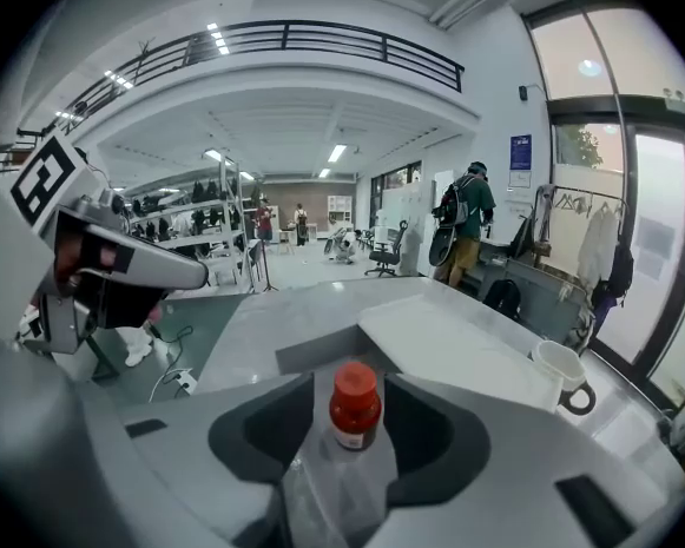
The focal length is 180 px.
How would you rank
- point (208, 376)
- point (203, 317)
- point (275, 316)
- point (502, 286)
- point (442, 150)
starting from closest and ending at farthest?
point (208, 376) → point (275, 316) → point (502, 286) → point (203, 317) → point (442, 150)

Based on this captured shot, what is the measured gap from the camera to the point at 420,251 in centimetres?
297.4

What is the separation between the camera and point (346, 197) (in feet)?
18.803

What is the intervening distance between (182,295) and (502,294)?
4.120m

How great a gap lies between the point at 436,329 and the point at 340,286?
347 mm

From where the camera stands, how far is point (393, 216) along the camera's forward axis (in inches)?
198.88

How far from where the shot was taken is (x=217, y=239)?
1970mm

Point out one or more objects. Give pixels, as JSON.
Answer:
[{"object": "bottle", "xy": [354, 407]}]

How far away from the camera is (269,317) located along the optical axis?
37.6 cm

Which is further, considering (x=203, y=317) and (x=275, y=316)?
(x=203, y=317)

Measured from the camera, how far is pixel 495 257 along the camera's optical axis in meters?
1.657

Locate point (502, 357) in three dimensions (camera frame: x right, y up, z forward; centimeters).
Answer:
(20.2, -10.2, 16.3)

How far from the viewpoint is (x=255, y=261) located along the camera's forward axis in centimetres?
288.2

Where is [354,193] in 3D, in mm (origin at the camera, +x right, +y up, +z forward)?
(393, 2726, 5784)

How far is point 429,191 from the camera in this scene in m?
2.648

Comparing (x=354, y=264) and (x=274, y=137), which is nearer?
(x=274, y=137)

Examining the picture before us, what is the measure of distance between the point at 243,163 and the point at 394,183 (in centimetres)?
431.9

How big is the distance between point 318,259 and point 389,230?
89.37 inches
